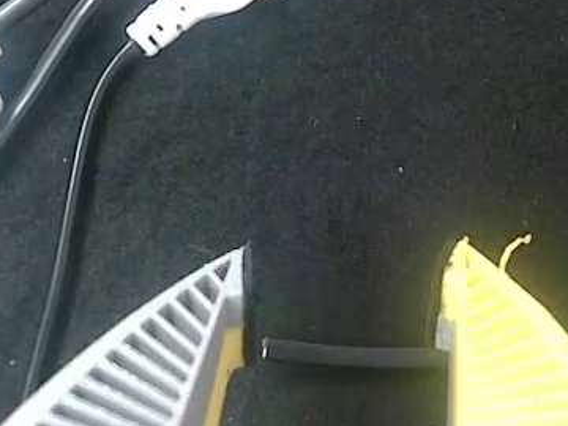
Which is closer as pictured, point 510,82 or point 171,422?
point 171,422

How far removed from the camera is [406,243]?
0.178 m

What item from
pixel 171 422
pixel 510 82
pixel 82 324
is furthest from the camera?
pixel 510 82

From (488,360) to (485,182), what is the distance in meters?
0.086

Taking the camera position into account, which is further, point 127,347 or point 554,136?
point 554,136

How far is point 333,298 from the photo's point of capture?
0.174 metres

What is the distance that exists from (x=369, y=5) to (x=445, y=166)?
0.164ft

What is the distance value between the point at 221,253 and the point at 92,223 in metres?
0.032

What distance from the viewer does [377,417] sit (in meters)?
0.168

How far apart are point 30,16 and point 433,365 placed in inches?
5.17

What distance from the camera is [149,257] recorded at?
174 mm

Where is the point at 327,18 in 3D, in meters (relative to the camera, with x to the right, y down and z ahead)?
(0.012, -0.053, 0.192)

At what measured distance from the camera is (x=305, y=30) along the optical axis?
0.627 ft

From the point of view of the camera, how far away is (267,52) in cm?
18.9

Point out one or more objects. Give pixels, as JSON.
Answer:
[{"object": "black cord", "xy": [349, 354]}]

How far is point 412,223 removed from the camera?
0.588ft

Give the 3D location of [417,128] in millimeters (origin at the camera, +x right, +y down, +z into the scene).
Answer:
(35, -22, 186)

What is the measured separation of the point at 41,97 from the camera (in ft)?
0.596
